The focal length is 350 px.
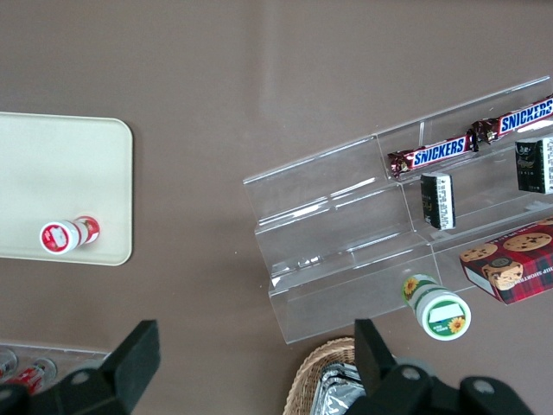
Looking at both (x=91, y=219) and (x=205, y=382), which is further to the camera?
(x=205, y=382)

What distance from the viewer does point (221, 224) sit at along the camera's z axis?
592mm

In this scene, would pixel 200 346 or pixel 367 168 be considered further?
pixel 200 346

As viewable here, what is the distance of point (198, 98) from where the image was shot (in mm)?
562

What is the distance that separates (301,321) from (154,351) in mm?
386

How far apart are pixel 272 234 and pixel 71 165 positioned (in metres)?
0.367

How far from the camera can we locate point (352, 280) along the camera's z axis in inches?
20.49

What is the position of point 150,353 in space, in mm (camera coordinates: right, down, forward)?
(-51, 58, 134)

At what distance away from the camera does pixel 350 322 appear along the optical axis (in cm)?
52.5

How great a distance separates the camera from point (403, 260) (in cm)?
49.8

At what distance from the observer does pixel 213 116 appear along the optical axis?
0.566 metres

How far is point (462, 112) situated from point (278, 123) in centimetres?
29.2

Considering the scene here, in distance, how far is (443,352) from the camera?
605 mm

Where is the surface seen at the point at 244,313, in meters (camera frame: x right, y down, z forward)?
(-0.066, 0.194, 0.614)

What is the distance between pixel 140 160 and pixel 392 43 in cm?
45.2

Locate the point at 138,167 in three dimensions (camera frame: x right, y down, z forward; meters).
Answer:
(-0.244, -0.064, 0.587)

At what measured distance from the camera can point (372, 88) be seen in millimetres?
547

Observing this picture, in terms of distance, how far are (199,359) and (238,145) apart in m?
0.395

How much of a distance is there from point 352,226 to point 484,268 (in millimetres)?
220

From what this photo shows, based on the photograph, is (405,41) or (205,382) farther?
(205,382)

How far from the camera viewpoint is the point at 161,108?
0.570 meters

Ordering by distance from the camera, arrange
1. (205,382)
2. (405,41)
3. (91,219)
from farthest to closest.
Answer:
(205,382) → (91,219) → (405,41)

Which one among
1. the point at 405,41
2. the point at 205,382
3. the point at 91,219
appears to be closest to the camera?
the point at 405,41
